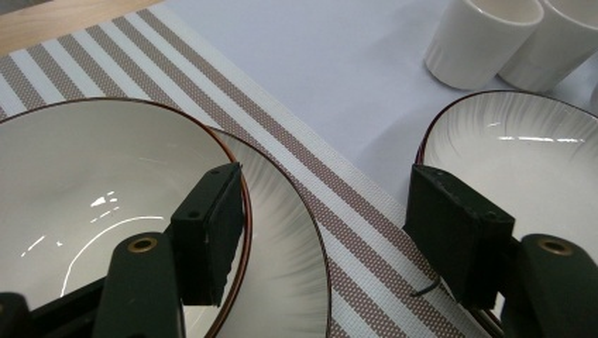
What depth would a depth sensor at the camera report for point <212, 196>? (Unit: metres)
0.080
Please tell me the depth of the small bowl at <92, 183> as seen from the camera. (Unit: metres)
0.147
The plate at <522, 162>: how much farther than the ribbed saucer at <282, 233>? (Unit: metres)
0.049
Is point <569, 157> more in the foreground than point <247, 311>?
No
